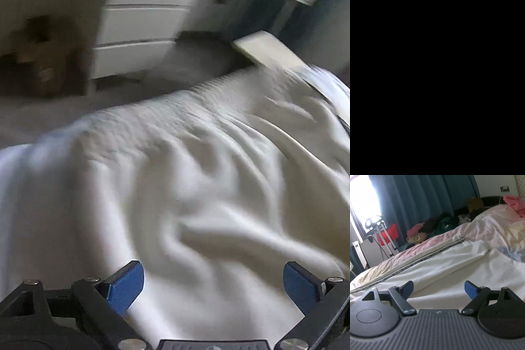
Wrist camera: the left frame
estimated depth of the large white garment seen at 175,193: 21.1 cm
the surface at 315,49 distance to camera: 159.8 cm
the surface at 189,19 z distance from camera: 162.9 cm
the surface at 0,46-to-surface at 331,61 depth gap: 50.2 cm
depth reading for the surface at 200,110: 27.2 cm
the surface at 318,199 camera range: 27.7 cm
the surface at 65,20 camera range: 107.9 cm
est. distance the surface at 200,110 to the large white garment seen at 175,193: 10.3 cm
